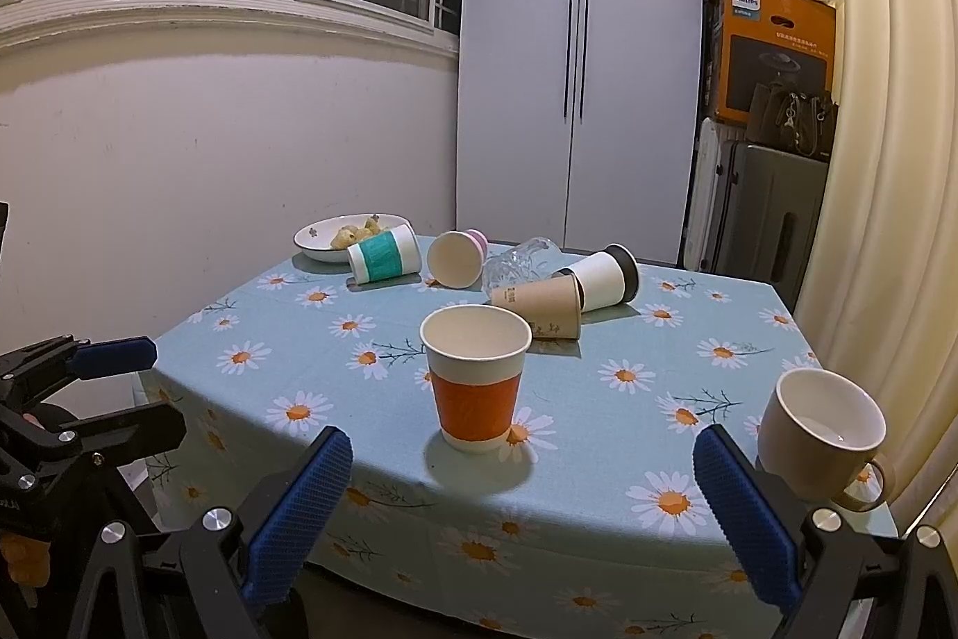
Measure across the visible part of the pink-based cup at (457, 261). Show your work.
Physical size: about 7.6 cm
Endpoints: (457, 231), (457, 289)
Apparent size = 289 - 231 = 58 px
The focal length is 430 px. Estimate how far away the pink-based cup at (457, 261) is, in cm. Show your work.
Depth = focal length * physical size / apparent size = 430 * 7.6 / 58 = 56.3 cm
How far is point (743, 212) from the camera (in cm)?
113.3
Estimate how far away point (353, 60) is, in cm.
101.3
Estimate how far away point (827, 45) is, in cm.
93.8
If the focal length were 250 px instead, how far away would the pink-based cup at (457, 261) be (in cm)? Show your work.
Depth = focal length * physical size / apparent size = 250 * 7.6 / 58 = 32.8 cm
